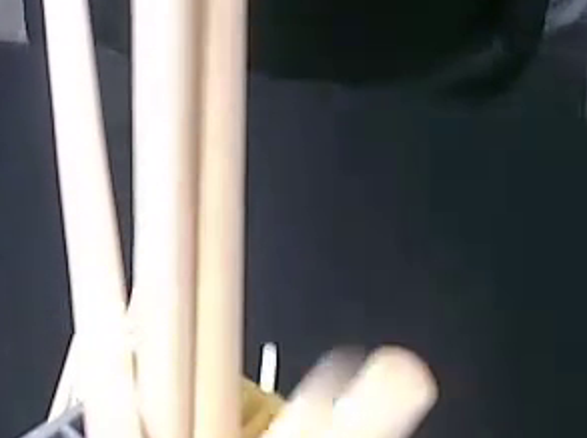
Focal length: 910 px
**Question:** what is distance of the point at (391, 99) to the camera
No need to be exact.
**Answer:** 44 centimetres

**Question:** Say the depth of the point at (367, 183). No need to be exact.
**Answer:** 41 centimetres

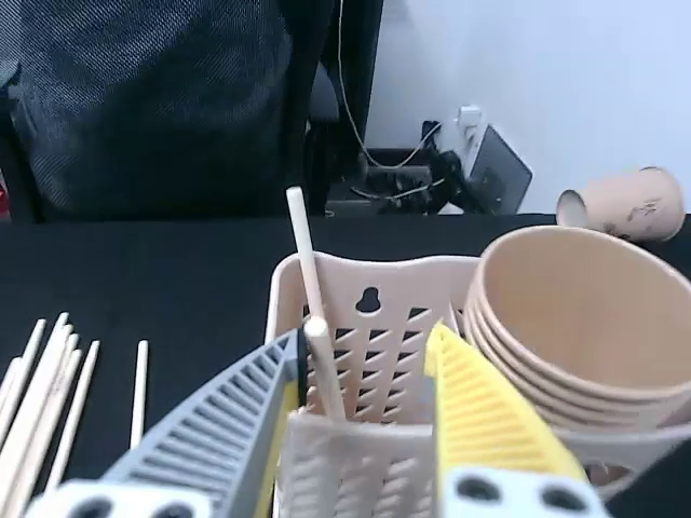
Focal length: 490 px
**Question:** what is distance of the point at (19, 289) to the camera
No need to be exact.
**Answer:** 38 centimetres

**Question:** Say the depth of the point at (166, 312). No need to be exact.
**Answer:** 37 centimetres

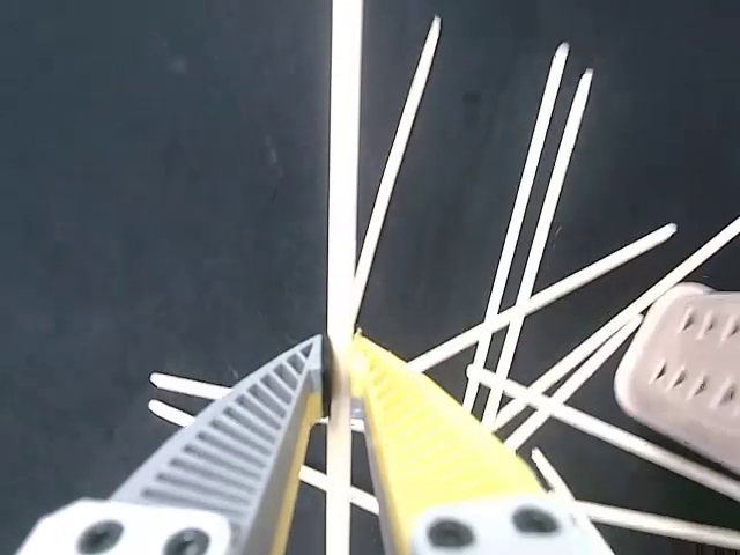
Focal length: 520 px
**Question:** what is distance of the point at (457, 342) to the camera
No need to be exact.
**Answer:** 28 centimetres

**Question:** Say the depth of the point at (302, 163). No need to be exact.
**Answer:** 28 centimetres

